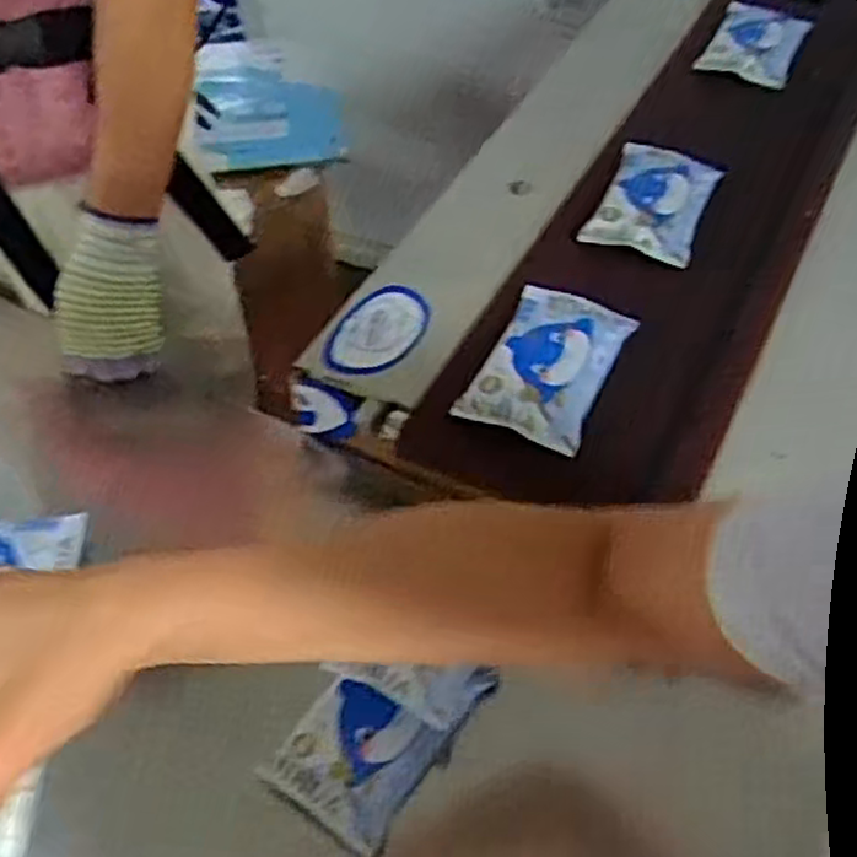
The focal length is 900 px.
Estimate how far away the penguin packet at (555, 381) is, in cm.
64.3
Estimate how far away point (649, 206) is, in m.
0.759
